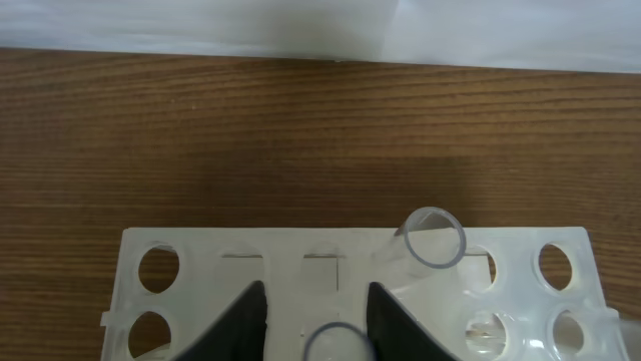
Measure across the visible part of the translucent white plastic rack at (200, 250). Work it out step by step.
Physical size ≈ 18.4 cm
Edges: (115, 284), (599, 284)
Size in the image = 599 - 115 = 484 px
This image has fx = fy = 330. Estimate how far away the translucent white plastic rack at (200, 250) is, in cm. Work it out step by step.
Distance from the camera = focal length · physical size / size in the image = 330 · 18.4 / 484 = 12.5 cm
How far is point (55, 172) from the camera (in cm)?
22.4
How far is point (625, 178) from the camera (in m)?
0.231
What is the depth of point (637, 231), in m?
0.220
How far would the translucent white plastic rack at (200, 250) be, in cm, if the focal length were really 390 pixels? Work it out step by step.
Distance from the camera = focal length · physical size / size in the image = 390 · 18.4 / 484 = 14.8 cm
